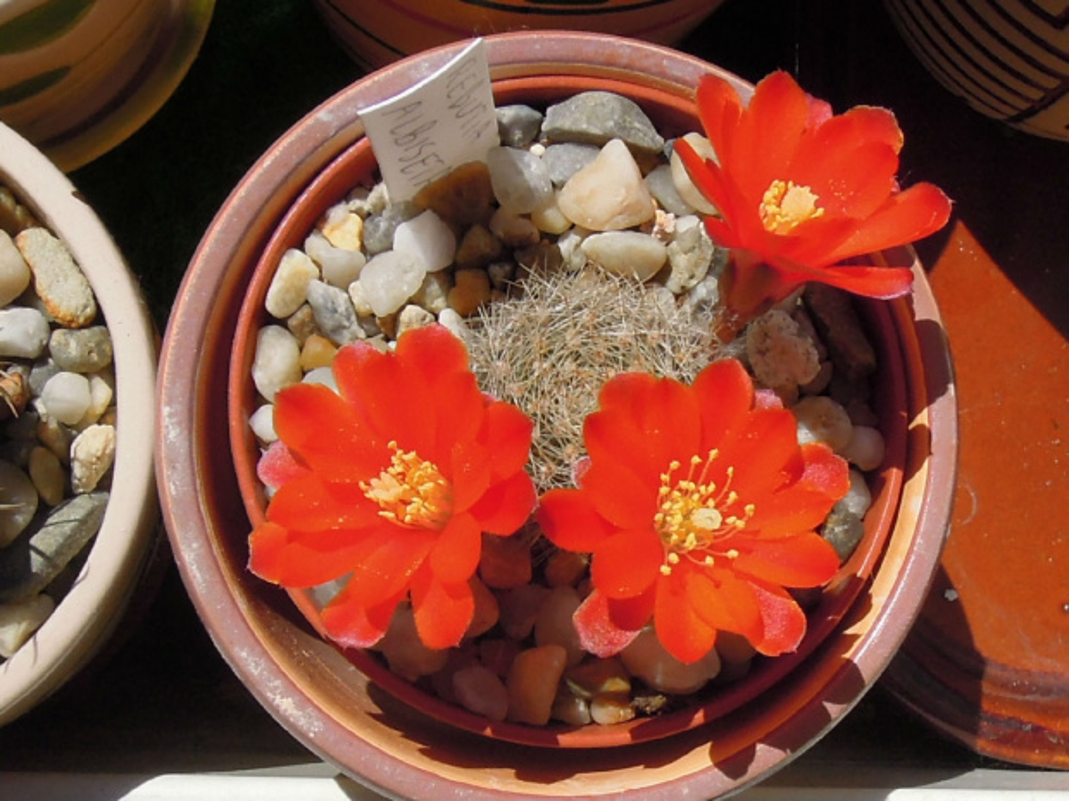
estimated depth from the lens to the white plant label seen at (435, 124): 0.26 m
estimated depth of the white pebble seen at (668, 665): 0.26 m
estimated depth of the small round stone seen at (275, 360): 0.27 m
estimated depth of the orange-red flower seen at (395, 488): 0.23 m
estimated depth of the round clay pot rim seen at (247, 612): 0.26 m
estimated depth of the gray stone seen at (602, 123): 0.27 m
